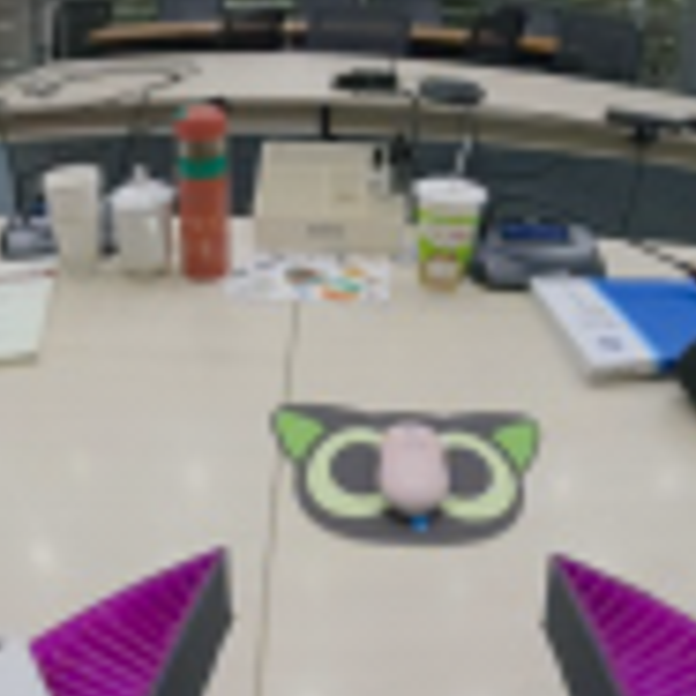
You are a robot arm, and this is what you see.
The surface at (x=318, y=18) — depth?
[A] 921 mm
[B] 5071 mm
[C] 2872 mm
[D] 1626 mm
C
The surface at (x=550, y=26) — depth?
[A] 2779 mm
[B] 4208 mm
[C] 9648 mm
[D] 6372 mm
B
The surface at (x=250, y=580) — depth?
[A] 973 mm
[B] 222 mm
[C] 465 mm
C
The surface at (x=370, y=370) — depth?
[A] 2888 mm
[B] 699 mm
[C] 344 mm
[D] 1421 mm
B
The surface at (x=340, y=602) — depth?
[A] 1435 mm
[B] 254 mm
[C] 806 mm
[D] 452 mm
D
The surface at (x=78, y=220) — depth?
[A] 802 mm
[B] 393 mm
A
